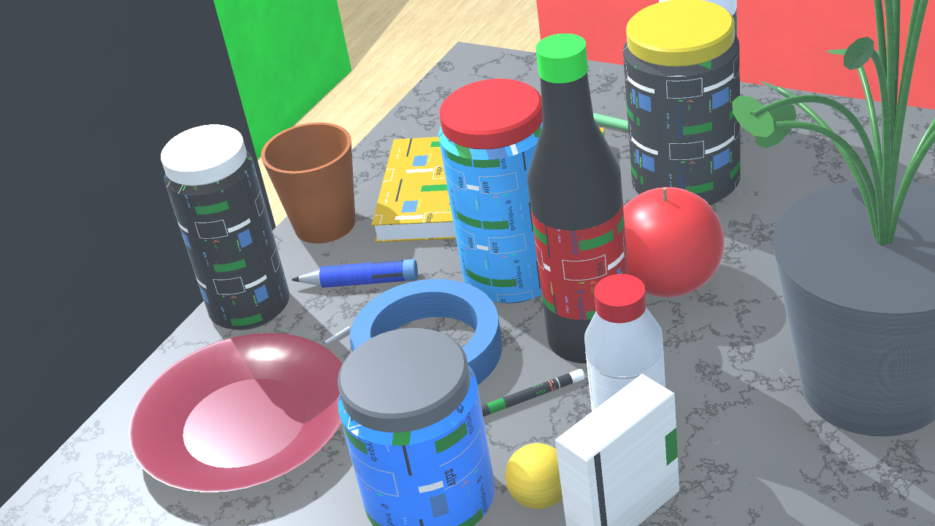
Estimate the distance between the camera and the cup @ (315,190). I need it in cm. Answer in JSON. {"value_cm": 102.0}
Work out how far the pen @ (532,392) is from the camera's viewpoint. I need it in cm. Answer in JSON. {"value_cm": 88.4}
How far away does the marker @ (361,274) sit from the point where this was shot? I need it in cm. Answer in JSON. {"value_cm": 100.0}
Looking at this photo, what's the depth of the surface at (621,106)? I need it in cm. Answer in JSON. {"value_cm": 116.2}
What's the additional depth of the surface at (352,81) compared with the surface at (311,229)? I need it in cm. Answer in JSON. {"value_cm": 190.5}
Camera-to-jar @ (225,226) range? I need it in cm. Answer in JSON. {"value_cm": 92.2}
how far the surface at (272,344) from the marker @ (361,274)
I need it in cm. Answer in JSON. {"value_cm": 9.5}
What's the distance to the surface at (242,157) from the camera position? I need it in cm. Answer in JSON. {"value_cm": 91.4}
